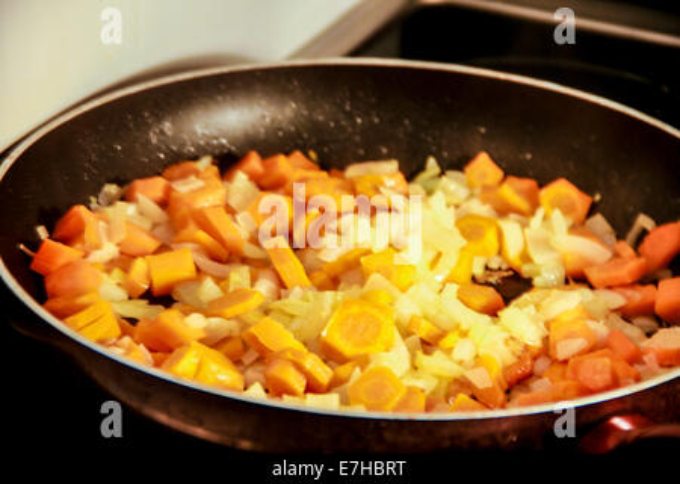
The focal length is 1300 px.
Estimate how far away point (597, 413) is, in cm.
33.6
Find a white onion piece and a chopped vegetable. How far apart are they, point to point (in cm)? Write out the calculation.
White onion piece: pixel (582, 248), depth: about 45.2 cm
Chopped vegetable: pixel (617, 273), depth: about 44.3 cm
Offset across the image: about 1.3 cm
Depth offset = 45.2 - 44.3 = 0.9 cm
Straight-line distance = sqrt(offset across the image^2 + depth offset^2) = sqrt(1.3^2 + 0.9^2) = 1.6 cm
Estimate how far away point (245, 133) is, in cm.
47.9
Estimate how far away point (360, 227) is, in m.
0.438
